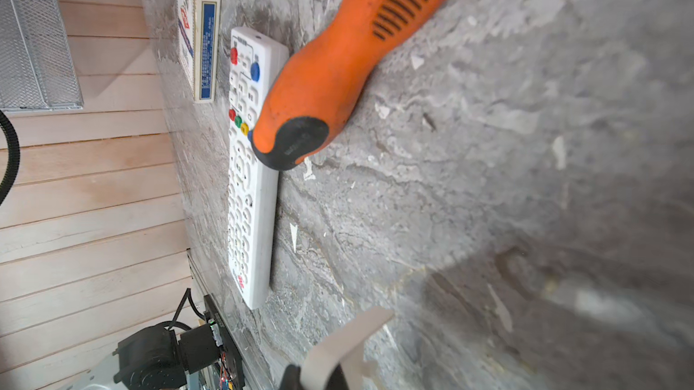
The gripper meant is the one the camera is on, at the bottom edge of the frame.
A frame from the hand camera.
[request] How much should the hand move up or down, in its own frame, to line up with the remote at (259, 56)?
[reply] 3.3 in up.
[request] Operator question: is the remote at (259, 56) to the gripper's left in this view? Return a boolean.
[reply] True
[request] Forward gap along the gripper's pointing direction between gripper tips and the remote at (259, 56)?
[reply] 4.0 in.
